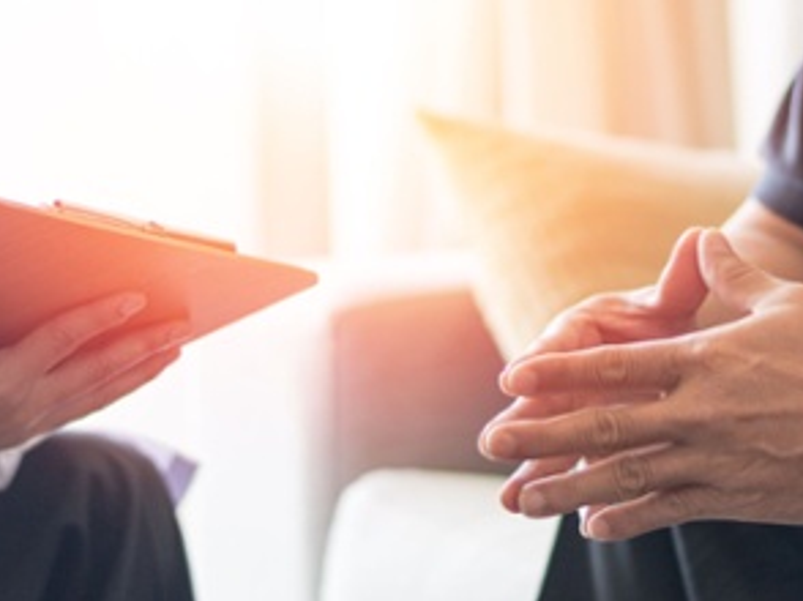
Question: between the metal clip on clipboard and the beige throw pillow seen at x=651, y=200 which is further from camera
Answer: the beige throw pillow

